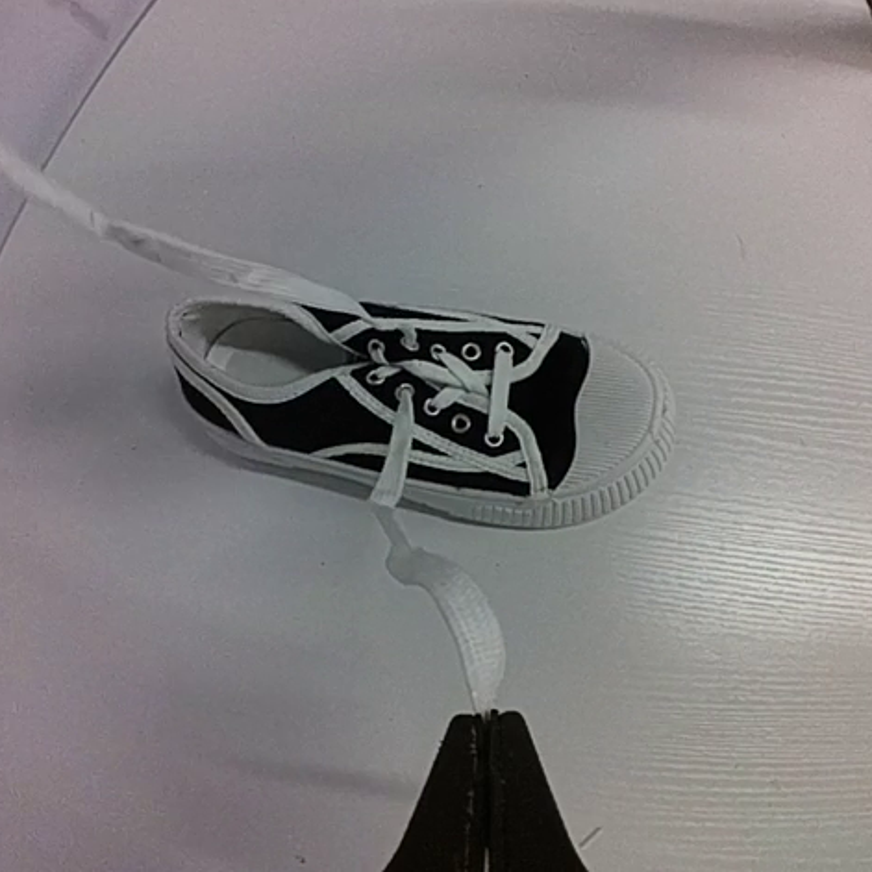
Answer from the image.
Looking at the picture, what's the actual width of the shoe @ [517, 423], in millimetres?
approx. 86 millimetres
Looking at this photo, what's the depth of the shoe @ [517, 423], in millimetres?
approx. 278 millimetres
